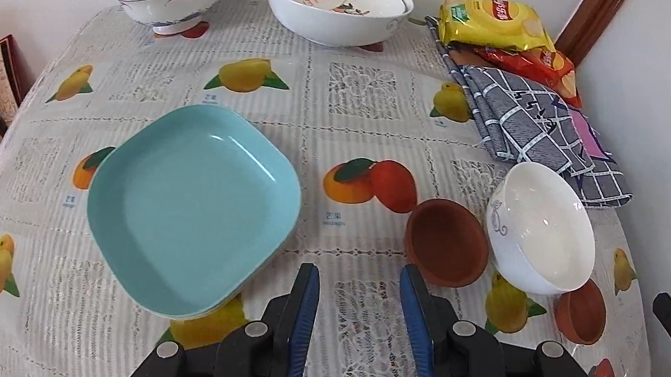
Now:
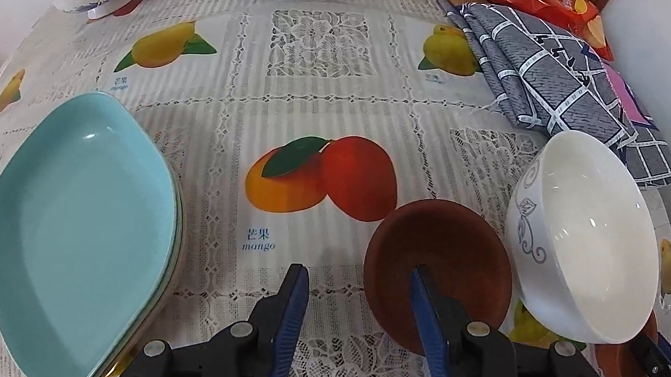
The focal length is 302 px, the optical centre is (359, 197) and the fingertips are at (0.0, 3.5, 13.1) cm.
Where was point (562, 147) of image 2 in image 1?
[522, 173]
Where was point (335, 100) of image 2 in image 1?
[377, 135]
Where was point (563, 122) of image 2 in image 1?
[527, 156]
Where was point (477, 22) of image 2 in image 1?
[473, 82]
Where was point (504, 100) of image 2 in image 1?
[487, 141]
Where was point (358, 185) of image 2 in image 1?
[393, 191]
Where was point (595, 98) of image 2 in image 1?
[551, 141]
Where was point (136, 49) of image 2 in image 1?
[223, 74]
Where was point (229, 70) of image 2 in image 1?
[301, 104]
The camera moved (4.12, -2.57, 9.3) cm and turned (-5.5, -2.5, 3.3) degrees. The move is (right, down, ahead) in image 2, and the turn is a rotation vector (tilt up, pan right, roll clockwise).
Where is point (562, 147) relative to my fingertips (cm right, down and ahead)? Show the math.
Match in image 1: (522, 173)
Lens distortion: too large to triangulate
Estimated depth: about 13.9 cm
Right of the camera: about 11.4 cm
Down from the camera: about -2.8 cm
Offset = (right, down, depth) - fingertips = (11.4, -2.8, 13.9) - (0.0, 3.5, 13.1) = (11.4, -6.3, 0.8) cm
Would closing now pinch that exact spot? no
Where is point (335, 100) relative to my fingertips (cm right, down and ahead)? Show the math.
Match in image 1: (377, 135)
Lens distortion: small
With the camera's turn undone = (377, 135) rotated by (5.5, 2.5, -3.3) degrees = (386, 102)
Shift in x = 386 - 335 = 51 px
Pixels from centre = 386 - 359 = 27 px
Depth = (focal length * move right - pixels from centre * move ahead) / shift = (302 * 4.12 - 27 * 9.3) / 51 = (1244.24 - 251.1) / 51 = 993.14 / 51 = 19.5 cm
Right of the camera: about -1.6 cm
Down from the camera: about -6.5 cm
Offset = (right, down, depth) - fingertips = (-1.6, -6.5, 19.5) - (0.0, 3.5, 13.1) = (-1.6, -10.0, 6.4) cm
Would closing now pinch that exact spot? no
